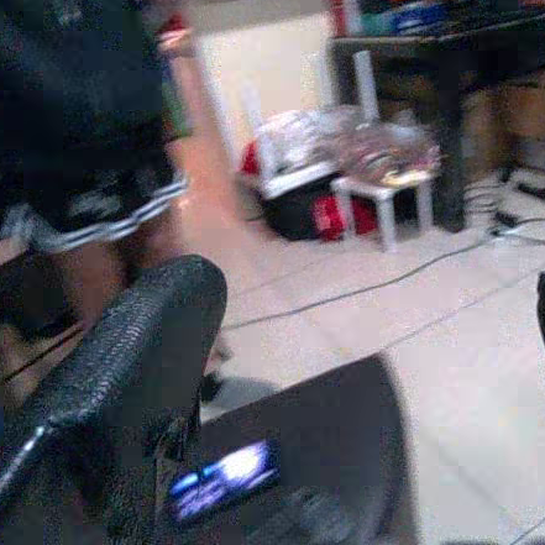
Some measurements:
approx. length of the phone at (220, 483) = 143 millimeters.
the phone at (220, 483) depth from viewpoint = 628 millimeters.
